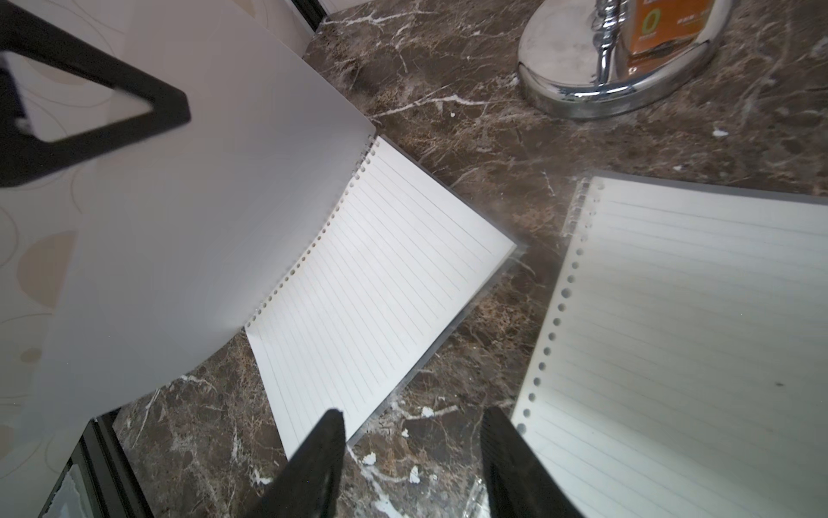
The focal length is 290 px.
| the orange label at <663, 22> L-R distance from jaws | 16.0 cm right |
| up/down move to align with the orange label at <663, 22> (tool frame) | 13.1 cm up |
